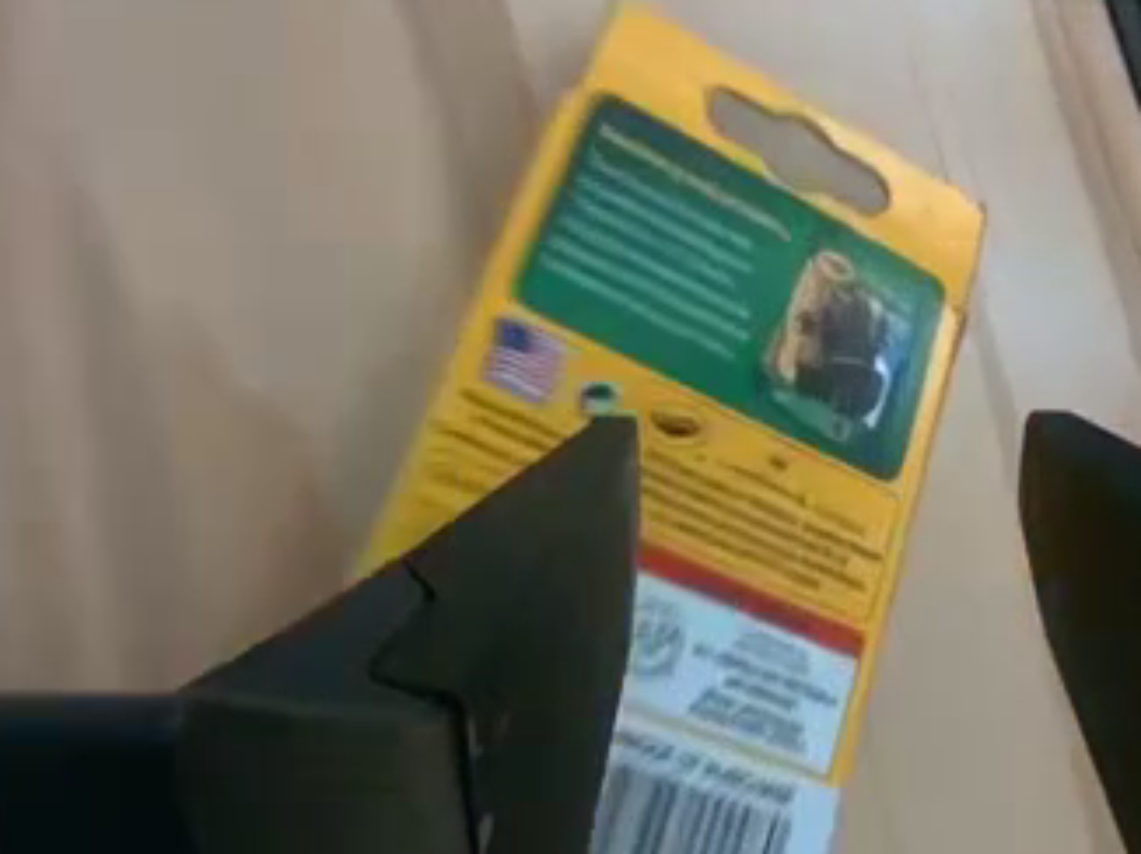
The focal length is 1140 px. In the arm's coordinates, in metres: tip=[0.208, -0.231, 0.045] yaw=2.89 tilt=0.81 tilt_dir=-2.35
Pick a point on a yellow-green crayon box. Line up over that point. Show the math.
Yellow-green crayon box: pixel (740, 309)
Where the gripper would land: (667, 511)
Offset right in the picture ≈ 0.009 m
Offset up in the picture ≈ 0.028 m
Picture right, in the arm's axes = (cos(yaw), sin(yaw)) = (cos(2.89), sin(2.89)) = (-0.969, 0.249)
Picture up, in the arm's axes = (-sin(yaw), cos(yaw)) = (-0.249, -0.969)
Move = offset right × picture right + offset up × picture up = 0.009 × (-0.969, 0.249) + 0.028 × (-0.249, -0.969) = (-0.016, -0.025) m
New position = tip + move = (0.208, -0.231) + (-0.016, -0.025) = (0.192, -0.256) m
Length of the move = √((-0.016)² + (-0.025)²) = 0.030 m
Lined up to begin with (within 0.02 m)? 0.030 ≥ 0.02, so no
